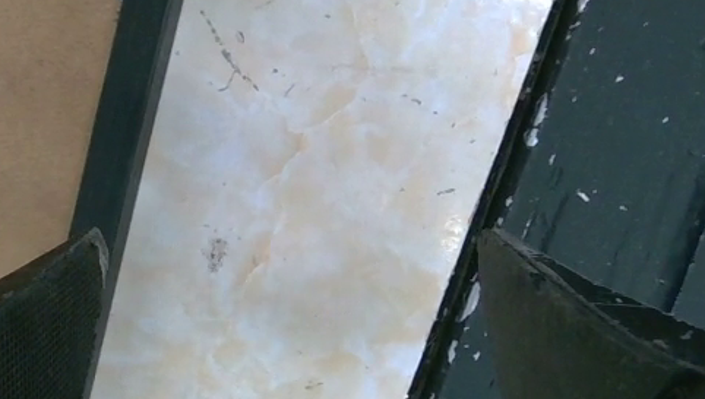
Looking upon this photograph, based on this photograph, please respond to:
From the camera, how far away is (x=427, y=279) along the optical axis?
0.218m

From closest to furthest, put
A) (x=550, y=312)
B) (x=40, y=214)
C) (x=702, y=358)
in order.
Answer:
(x=702, y=358), (x=550, y=312), (x=40, y=214)

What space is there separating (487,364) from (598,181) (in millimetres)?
71

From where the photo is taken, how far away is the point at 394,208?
8.45 inches

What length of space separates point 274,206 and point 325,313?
0.041 m

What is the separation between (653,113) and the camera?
21.1 centimetres

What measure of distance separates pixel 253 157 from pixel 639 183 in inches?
4.99

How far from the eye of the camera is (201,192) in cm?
21.2

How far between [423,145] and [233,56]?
7.0 centimetres

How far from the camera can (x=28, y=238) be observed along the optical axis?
207 mm

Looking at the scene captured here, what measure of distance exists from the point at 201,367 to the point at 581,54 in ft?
0.541

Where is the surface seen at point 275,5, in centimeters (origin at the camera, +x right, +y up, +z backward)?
(-2.6, 6.4, -20.5)

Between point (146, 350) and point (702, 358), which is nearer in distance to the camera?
point (702, 358)

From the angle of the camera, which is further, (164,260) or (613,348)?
(164,260)

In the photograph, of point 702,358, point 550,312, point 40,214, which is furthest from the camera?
point 40,214

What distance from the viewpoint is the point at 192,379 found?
21.9 centimetres

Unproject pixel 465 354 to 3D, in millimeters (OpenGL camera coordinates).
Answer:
(38, -52, -220)

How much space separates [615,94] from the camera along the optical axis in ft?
0.691

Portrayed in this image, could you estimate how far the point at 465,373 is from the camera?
22.1 centimetres

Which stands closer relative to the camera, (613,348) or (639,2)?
(613,348)

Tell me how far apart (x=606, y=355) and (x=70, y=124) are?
0.176m

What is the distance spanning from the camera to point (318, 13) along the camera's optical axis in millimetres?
206

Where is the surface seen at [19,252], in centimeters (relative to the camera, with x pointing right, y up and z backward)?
(-11.4, -1.8, -20.7)
